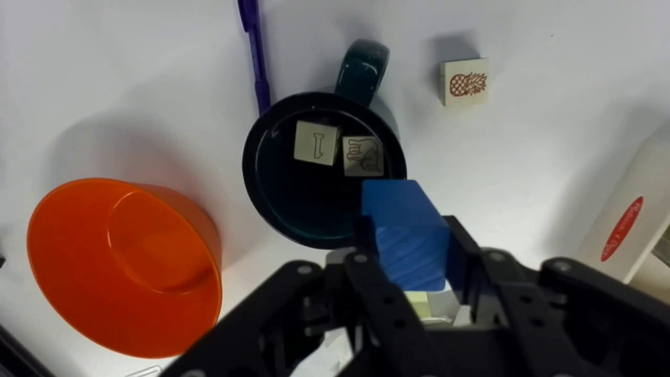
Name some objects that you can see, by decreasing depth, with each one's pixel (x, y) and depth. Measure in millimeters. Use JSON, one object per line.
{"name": "orange cup", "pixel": [134, 268], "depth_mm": 404}
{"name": "dark teal mug", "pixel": [312, 205], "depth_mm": 294}
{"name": "purple pen", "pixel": [246, 14], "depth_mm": 294}
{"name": "white wooden block", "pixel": [314, 143], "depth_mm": 289}
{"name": "white wooden block", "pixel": [363, 155], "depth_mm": 286}
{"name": "white box", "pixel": [622, 239], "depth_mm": 281}
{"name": "white wooden block", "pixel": [464, 83], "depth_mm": 268}

